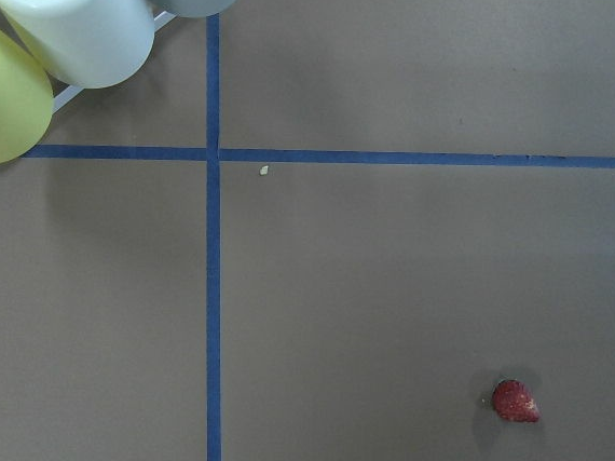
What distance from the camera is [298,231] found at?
38.9cm

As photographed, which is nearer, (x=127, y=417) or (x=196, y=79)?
(x=127, y=417)

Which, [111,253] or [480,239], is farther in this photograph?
[480,239]

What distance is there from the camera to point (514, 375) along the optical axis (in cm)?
40.3

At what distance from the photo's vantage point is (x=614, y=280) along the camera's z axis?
0.425 metres

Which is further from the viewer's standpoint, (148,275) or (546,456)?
(546,456)

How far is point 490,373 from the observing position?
400 millimetres

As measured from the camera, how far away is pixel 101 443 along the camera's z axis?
1.154 ft

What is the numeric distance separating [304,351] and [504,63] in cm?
29.7

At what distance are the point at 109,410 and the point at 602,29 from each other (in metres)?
0.521

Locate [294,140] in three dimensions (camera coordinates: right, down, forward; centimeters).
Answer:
(-1.1, -7.1, 39.6)

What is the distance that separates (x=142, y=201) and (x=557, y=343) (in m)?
0.350

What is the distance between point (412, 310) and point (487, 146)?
15.3 centimetres

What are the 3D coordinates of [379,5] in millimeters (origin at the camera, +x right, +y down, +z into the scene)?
(60, -188, 419)

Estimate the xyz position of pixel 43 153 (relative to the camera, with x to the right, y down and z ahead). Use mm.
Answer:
(-190, -55, 367)

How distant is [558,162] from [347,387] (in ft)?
0.859

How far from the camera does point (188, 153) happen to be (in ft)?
1.255

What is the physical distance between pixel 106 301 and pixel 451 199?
0.278 meters

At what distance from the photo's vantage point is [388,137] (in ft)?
1.339

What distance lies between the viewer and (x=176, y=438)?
0.359 metres

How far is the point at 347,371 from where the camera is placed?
38.3 centimetres
